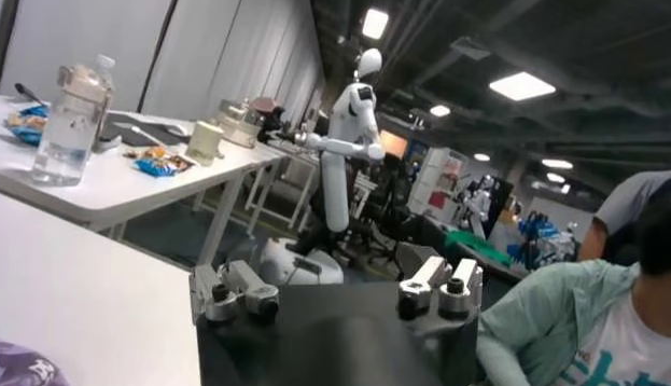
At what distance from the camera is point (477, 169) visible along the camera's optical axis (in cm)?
761.7

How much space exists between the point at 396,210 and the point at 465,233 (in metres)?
1.112

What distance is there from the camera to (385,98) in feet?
25.071

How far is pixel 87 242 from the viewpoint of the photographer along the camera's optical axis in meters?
0.485

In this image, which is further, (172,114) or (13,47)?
(172,114)

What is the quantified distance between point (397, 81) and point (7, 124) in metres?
7.395

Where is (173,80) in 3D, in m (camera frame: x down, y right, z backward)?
(-1.025, -1.471, -3.263)

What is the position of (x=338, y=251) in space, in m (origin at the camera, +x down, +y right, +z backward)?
(0.599, 0.034, -3.645)

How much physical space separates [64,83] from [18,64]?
174.3 cm

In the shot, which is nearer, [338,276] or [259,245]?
[338,276]

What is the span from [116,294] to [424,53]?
23.487 ft

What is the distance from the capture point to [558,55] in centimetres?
502.0

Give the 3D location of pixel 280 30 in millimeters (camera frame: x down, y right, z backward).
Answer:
(-2560, -866, -5661)

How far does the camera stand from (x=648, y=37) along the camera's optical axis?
4040 millimetres

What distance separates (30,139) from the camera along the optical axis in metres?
0.736

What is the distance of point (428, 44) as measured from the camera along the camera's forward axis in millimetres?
6382

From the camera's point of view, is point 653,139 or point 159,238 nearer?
point 159,238

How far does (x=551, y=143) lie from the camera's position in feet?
23.884

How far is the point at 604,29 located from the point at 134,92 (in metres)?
5.137

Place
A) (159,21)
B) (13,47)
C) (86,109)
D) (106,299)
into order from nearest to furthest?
1. (106,299)
2. (86,109)
3. (13,47)
4. (159,21)

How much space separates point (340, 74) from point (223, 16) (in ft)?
14.907

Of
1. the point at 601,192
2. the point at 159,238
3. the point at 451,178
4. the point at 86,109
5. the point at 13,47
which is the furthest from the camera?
the point at 601,192

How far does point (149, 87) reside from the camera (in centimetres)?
294.8
